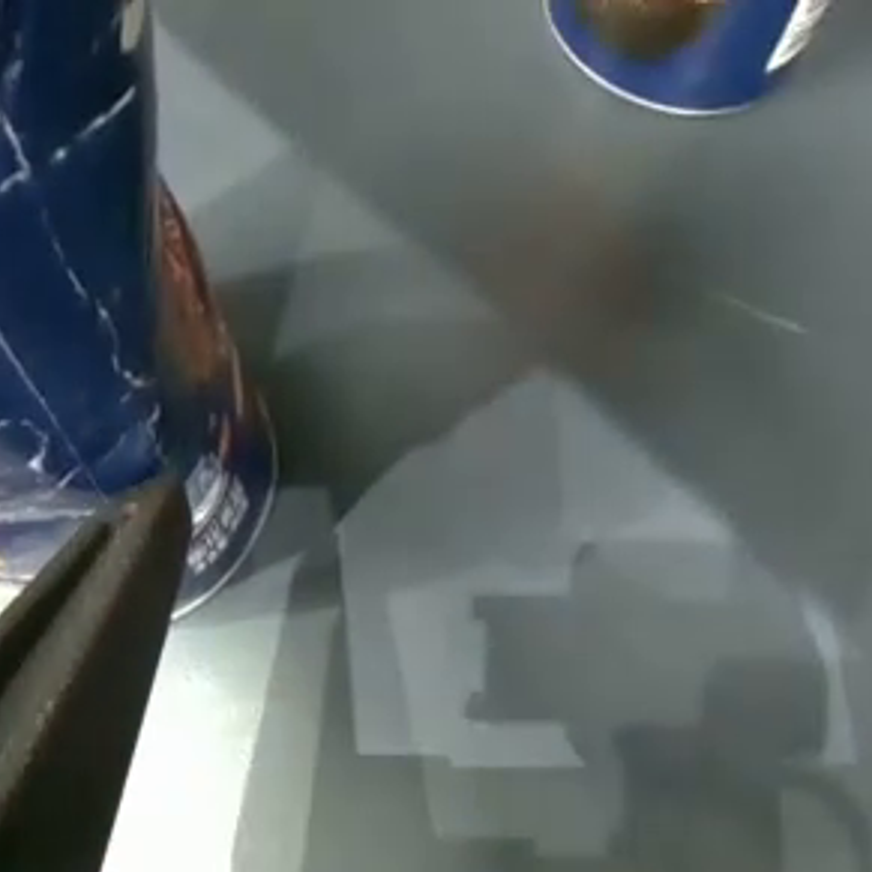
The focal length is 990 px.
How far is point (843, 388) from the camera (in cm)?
23.1
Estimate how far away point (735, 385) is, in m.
0.227
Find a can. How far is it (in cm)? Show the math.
Location: (687, 58)
Edges: (570, 58), (795, 58)
Apparent size = 795 - 570 = 225 px
Physical size ≈ 5.4 cm
Distance from the camera = focal length · physical size / apparent size = 990 · 5.4 / 225 = 23.8 cm
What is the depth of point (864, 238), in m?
0.247
